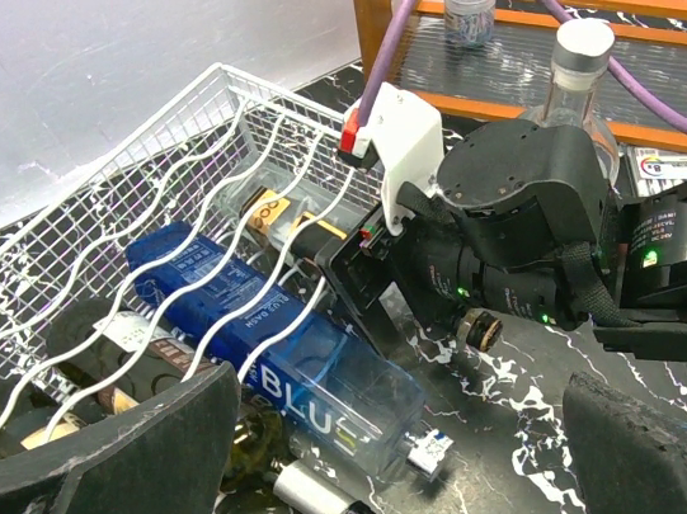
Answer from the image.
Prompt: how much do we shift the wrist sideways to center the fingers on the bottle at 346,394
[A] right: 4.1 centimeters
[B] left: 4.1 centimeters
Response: B

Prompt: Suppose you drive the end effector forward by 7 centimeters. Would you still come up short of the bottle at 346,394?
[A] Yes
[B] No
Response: A

